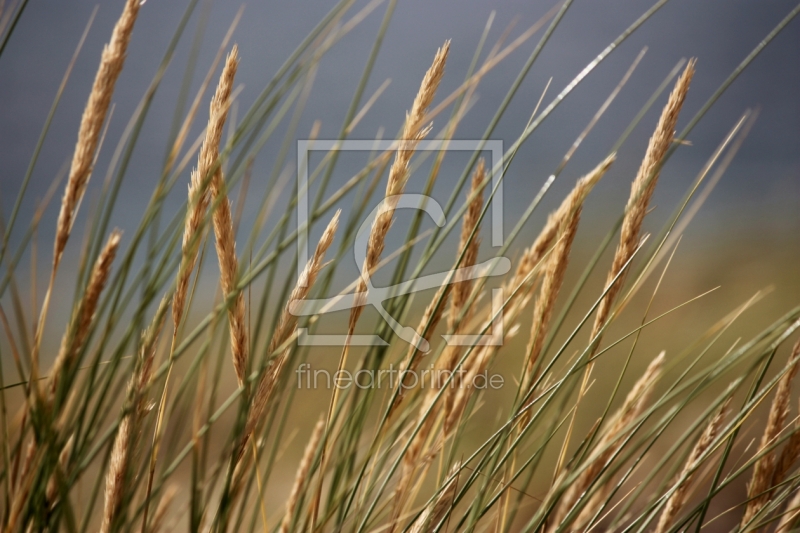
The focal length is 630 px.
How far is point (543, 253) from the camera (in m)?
0.480
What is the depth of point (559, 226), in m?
0.464
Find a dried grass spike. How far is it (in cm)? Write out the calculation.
Position in the image: (202, 183)
Edge pixels: (174, 327), (234, 45)
Size in pixels = √((234 − 174)² + (327 − 45)²) = 288 px
Physical size ≈ 19.0 cm
Depth = focal length × physical size ÷ size in pixels = 630 × 19.0 ÷ 288 = 41.6 cm
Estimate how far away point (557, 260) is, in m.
0.476
